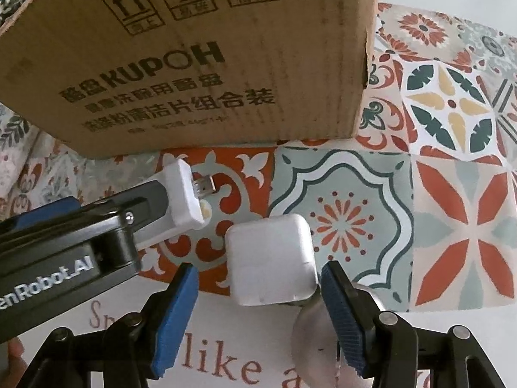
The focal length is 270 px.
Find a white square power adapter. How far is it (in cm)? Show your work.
Location: (270, 253)
Opposite edges: (227, 265), (313, 255)
Span in the image = √((313 − 227)² + (265 − 255)²) = 87 px
Physical span ≈ 4.3 cm
Depth = focal length × physical span / span in the image = 270 × 4.3 / 87 = 13.3 cm
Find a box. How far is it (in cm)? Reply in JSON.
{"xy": [205, 22], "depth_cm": 8.0}
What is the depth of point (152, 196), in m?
0.120
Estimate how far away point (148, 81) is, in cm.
11.2
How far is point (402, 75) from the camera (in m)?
0.171
